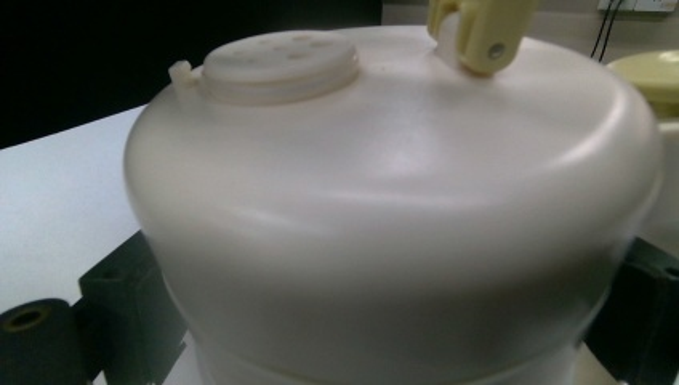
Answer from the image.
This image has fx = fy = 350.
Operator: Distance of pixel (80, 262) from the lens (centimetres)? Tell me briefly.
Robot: The camera is 19.0 centimeters from pixel (80, 262).
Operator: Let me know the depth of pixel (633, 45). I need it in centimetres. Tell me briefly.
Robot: It's roughly 104.6 centimeters from the lens.
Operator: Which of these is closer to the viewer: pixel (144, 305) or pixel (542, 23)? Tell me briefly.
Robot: Pixel (144, 305) is nearer the lens.
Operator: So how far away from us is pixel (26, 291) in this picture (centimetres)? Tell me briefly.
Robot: 17.6 centimeters.
